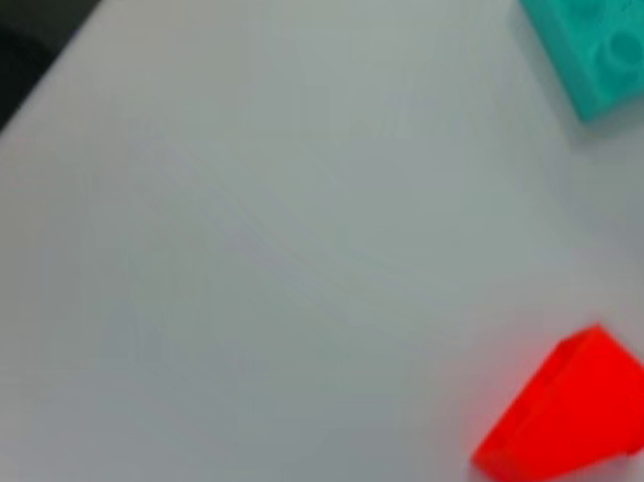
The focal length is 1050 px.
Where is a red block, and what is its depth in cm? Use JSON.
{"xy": [568, 408], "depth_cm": 19.2}
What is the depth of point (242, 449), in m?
0.189
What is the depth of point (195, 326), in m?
0.191
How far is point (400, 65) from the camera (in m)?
0.212
